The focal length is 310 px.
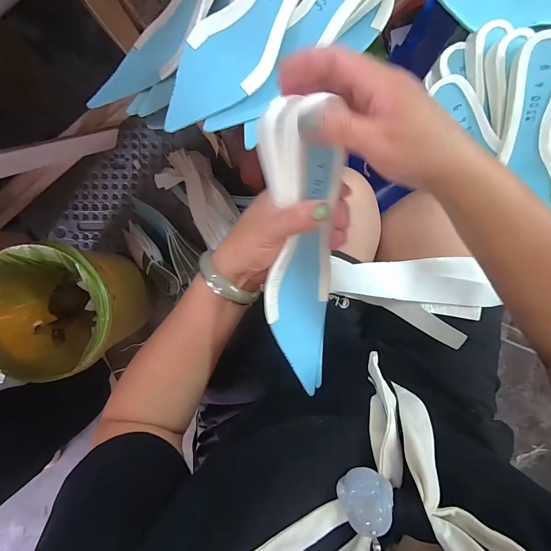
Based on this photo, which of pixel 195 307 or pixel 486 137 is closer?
pixel 195 307

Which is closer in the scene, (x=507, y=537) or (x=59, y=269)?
(x=507, y=537)

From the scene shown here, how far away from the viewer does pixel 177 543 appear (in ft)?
0.539

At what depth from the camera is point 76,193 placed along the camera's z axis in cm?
84.9

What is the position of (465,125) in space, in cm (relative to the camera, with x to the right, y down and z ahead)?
(23.8, -18.8, 38.4)

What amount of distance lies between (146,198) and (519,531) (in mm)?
927

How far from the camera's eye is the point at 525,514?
0.567ft

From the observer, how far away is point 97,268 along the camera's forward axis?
612 mm

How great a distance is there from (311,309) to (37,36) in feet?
3.673

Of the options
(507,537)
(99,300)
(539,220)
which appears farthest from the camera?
(99,300)

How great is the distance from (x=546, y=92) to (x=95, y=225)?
0.959m

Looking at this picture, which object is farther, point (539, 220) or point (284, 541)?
point (539, 220)

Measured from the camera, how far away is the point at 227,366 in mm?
402

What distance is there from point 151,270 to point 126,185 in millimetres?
261

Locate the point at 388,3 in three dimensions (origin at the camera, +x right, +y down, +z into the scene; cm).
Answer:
(13.3, -32.0, 36.1)

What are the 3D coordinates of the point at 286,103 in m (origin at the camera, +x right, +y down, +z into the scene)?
(0.008, -0.126, 0.224)

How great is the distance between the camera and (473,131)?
0.387 meters

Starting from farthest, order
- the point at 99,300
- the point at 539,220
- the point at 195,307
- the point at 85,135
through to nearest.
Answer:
the point at 85,135 → the point at 99,300 → the point at 195,307 → the point at 539,220

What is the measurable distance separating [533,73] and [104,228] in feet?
3.048

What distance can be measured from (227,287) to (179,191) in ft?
1.936

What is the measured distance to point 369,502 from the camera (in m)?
0.180

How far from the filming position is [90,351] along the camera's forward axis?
0.594m

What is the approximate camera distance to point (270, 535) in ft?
0.559
